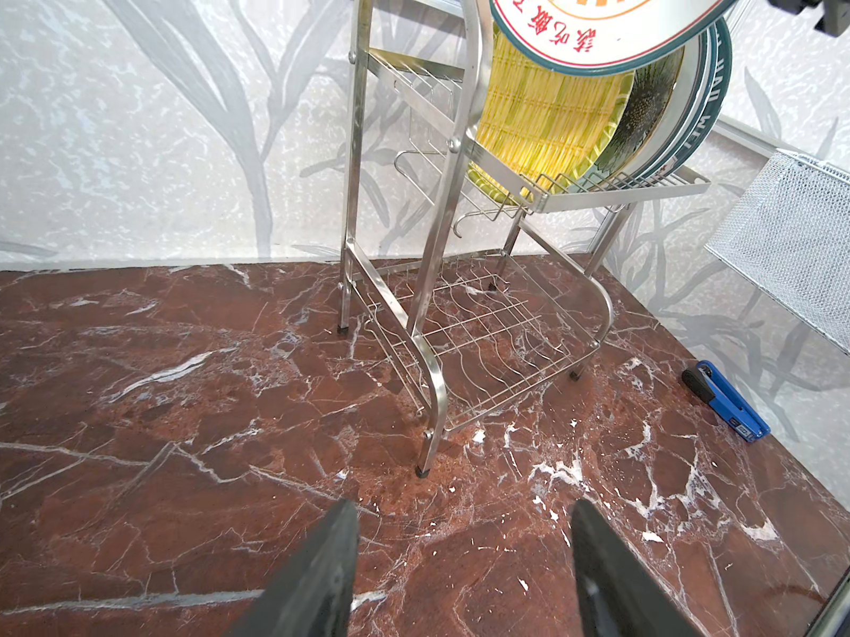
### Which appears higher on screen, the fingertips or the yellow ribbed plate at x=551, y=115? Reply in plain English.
In the photo, the yellow ribbed plate at x=551, y=115 appears higher than the fingertips.

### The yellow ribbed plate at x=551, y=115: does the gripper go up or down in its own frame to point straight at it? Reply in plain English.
For pointing at the yellow ribbed plate at x=551, y=115, the required vertical shift in the gripper's frame is up.

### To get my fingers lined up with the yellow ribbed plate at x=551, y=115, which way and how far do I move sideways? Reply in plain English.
The horizontal offset in the image from the tool tip to the yellow ribbed plate is 0.079 m to the right.

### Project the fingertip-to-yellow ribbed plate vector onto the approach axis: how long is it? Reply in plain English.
The gripper's remaining advance to be level with the yellow ribbed plate is 0.304 m.

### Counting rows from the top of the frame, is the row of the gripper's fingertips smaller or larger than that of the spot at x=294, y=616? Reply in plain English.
The row number is smaller for the gripper's fingertips.

